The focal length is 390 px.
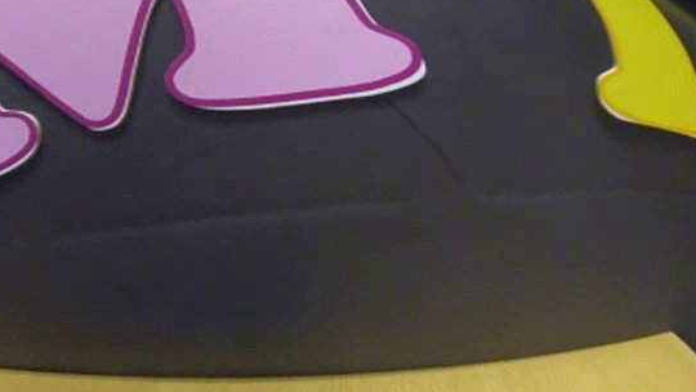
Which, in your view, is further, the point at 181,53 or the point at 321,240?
the point at 321,240

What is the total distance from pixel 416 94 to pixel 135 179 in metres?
0.219

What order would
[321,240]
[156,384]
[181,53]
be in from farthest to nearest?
[156,384], [321,240], [181,53]

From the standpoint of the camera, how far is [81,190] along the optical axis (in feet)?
0.844

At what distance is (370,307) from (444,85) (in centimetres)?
22.8

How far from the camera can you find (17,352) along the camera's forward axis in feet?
1.073

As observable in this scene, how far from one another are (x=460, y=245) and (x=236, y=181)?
192 millimetres

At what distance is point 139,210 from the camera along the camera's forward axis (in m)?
0.275

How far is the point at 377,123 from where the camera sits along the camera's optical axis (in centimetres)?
27.1

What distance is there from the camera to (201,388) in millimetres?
380

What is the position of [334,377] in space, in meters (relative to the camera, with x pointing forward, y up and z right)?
(0.398, -0.227, -0.006)

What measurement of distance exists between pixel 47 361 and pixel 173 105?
16.24 inches

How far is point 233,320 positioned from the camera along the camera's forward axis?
335 mm

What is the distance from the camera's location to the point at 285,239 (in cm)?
30.4

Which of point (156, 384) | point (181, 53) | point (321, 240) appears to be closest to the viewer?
point (181, 53)

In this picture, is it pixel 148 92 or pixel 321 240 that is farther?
pixel 321 240

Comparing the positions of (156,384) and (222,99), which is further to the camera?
(156,384)

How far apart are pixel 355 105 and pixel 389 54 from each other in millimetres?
52

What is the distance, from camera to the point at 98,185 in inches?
10.19

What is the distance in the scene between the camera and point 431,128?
0.908 ft

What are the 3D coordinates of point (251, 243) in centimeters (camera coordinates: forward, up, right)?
(30.2, -4.3, -7.7)

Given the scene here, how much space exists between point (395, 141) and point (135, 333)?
325 millimetres

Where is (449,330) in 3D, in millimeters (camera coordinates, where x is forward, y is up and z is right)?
(367, -143, 111)
